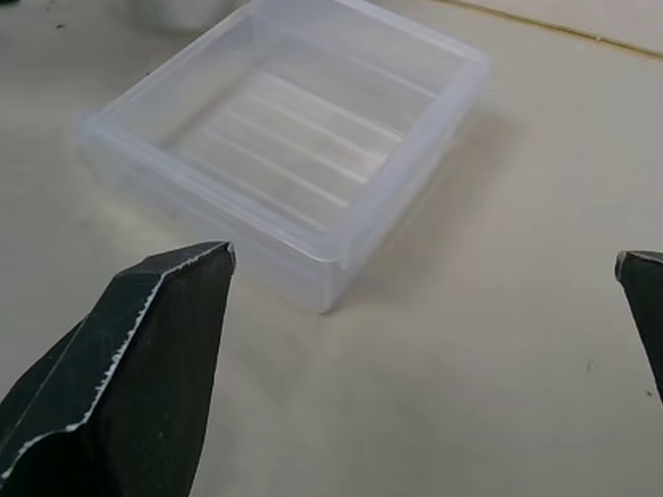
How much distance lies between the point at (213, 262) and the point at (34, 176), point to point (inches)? 6.1
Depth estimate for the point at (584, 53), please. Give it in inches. 11.1
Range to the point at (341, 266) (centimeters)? 20.0
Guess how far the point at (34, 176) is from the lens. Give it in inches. 8.8
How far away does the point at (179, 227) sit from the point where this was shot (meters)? 0.213
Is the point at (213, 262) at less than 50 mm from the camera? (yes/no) No.
